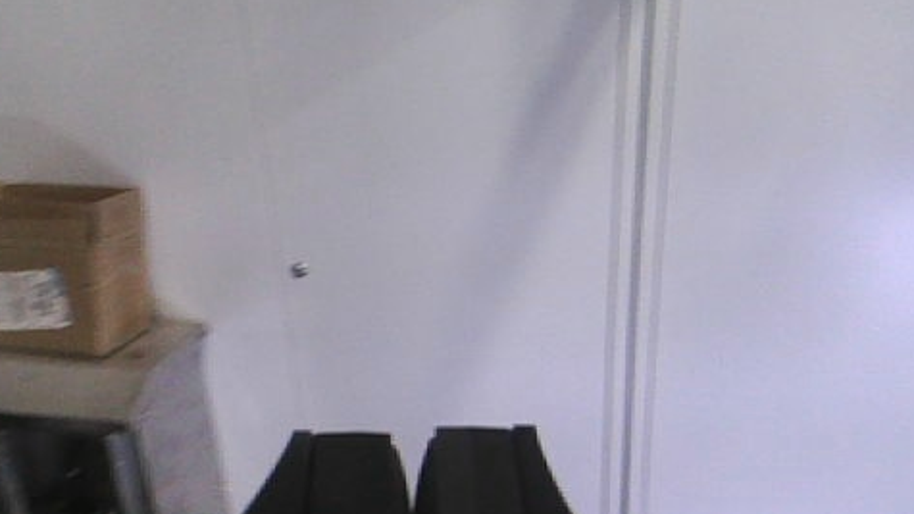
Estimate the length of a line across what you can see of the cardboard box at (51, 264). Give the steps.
True size ≈ 24.2 cm
Edges: (51, 185), (51, 351)
Size in the image = 351 - 185 = 166 px
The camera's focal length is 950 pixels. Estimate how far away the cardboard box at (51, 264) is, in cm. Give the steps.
Distance from the camera = focal length * true size / size in the image = 950 * 24.2 / 166 = 138.5 cm
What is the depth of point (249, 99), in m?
1.212
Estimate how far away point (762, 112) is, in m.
0.974
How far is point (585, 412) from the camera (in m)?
1.236
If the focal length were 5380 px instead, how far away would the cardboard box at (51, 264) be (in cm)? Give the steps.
Distance from the camera = focal length * true size / size in the image = 5380 * 24.2 / 166 = 784.3 cm
